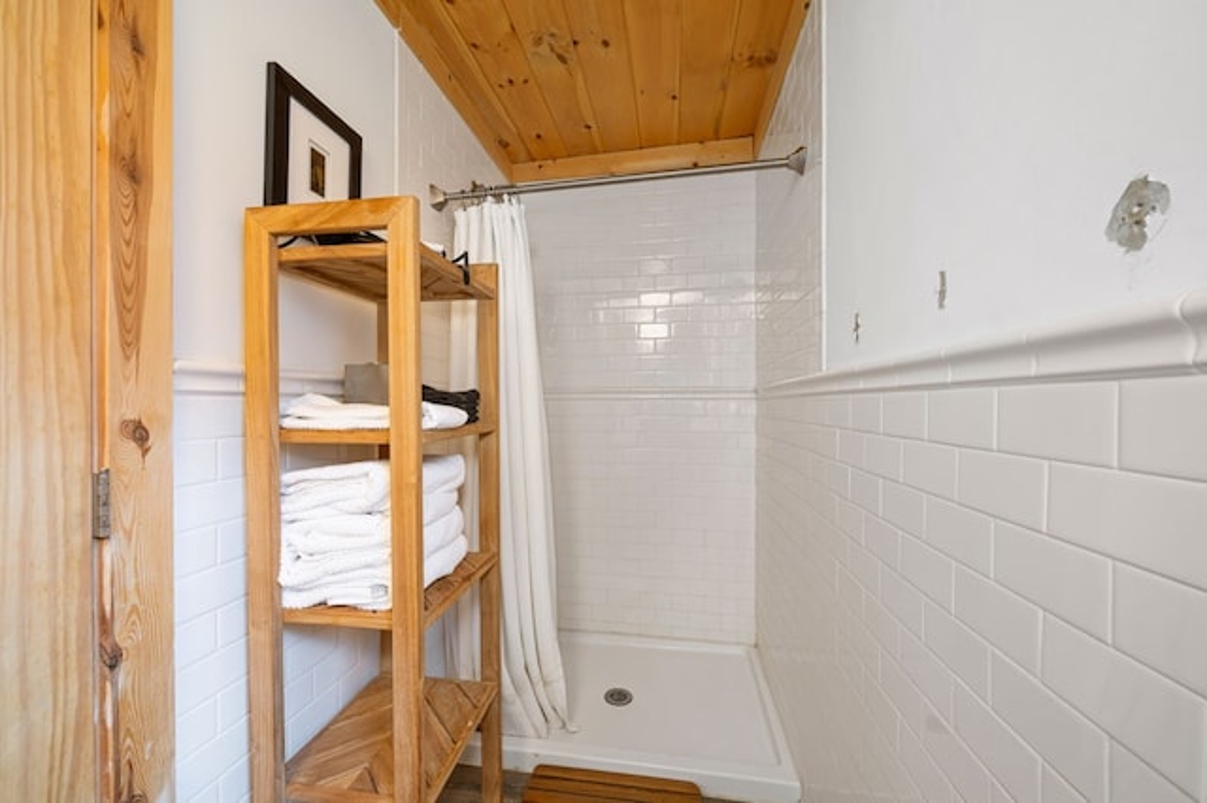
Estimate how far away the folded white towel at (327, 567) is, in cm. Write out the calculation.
Edges: (279, 576), (390, 556)
Physical size ≈ 20.1 cm
Size in pixels = √((390 - 279)² + (576 - 556)²) = 113 px
Focal length ≈ 460 px
Distance from the camera = focal length · physical size / size in pixels = 460 · 20.1 / 113 = 81.8 cm
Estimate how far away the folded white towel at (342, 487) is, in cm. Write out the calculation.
Edges: (280, 494), (389, 484)
Physical size ≈ 19.7 cm
Size in pixels = √((389 - 280)² + (494 - 484)²) = 109 px
Distance from the camera = focal length · physical size / size in pixels = 460 · 19.7 / 109 = 83.1 cm
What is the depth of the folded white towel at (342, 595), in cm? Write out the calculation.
Edges: (281, 596), (390, 596)
Physical size ≈ 19.6 cm
Size in pixels = 390 - 281 = 109 px
Distance from the camera = focal length · physical size / size in pixels = 460 · 19.6 / 109 = 82.7 cm
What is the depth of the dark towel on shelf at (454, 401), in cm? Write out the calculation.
Edges: (422, 400), (479, 405)
Physical size ≈ 13.4 cm
Size in pixels = √((479 - 422)² + (405 - 400)²) = 57 px
Distance from the camera = focal length · physical size / size in pixels = 460 · 13.4 / 57 = 108.1 cm
